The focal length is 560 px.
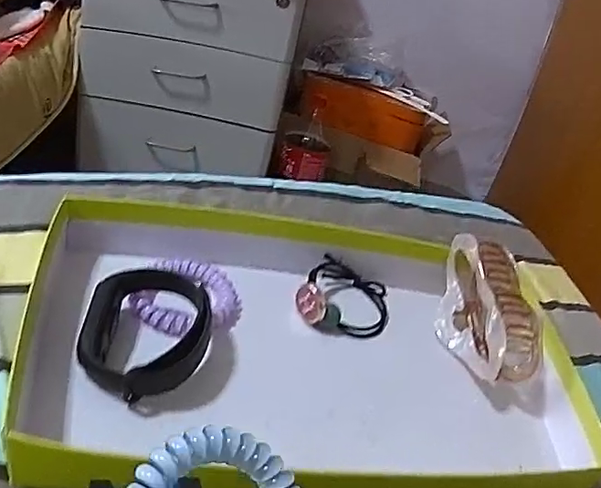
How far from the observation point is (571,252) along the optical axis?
1.01 meters

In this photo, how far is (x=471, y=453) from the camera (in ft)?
0.83

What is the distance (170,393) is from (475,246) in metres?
0.18

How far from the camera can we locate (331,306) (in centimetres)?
28.4

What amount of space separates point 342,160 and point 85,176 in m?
0.94

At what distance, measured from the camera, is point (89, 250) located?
0.931ft

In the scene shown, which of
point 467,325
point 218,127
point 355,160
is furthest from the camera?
point 355,160

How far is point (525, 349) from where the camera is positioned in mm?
269

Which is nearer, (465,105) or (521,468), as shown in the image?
(521,468)

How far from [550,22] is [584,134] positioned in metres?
0.43

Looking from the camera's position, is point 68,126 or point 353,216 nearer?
point 353,216

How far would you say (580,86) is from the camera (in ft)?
3.60

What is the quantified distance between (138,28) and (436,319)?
82.0 cm

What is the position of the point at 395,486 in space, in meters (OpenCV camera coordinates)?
(0.040, 0.088, 0.197)

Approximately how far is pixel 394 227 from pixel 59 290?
9.32 inches

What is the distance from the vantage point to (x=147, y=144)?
1.05 meters

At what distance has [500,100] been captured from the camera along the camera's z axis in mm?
1422

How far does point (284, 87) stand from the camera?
0.99m

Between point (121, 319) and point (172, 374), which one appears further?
point (121, 319)

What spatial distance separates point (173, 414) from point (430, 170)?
4.663 feet

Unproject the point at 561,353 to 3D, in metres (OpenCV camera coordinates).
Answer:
(0.152, 0.053, 0.292)

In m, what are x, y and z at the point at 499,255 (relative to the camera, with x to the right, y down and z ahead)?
(0.114, 0.003, 0.307)

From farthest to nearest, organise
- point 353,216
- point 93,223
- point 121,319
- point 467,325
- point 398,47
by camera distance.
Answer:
point 398,47
point 353,216
point 467,325
point 93,223
point 121,319
